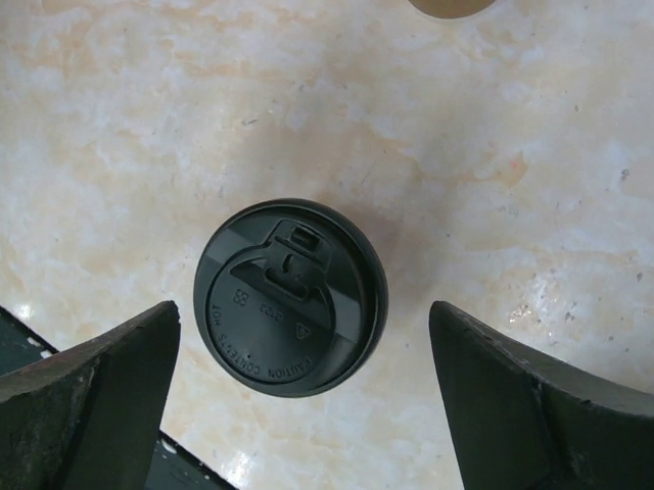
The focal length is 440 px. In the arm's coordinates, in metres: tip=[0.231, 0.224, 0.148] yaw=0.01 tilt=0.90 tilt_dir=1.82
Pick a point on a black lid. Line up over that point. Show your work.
Black lid: pixel (289, 275)
Going straight down, the gripper lands at: (329, 297)
Gap right in the picture ≈ -0.018 m
Gap up in the picture ≈ 0.009 m
Picture right, in the arm's axes = (cos(yaw), sin(yaw)) = (cos(0.01), sin(0.01)) = (1.000, 0.010)
Picture up, in the arm's axes = (-sin(yaw), cos(yaw)) = (-0.010, 1.000)
Move = gap right · picture right + gap up · picture up = -0.018 · (1.000, 0.010) + 0.009 · (-0.010, 1.000) = (-0.018, 0.009) m
Target = tip + move = (0.231, 0.224) + (-0.018, 0.009) = (0.213, 0.233) m
Distance to move = √((-0.018)² + 0.009²) = 0.02012 m
Lined up before the move (within 0.02 m)? 0.02012 ≥ 0.02, so no
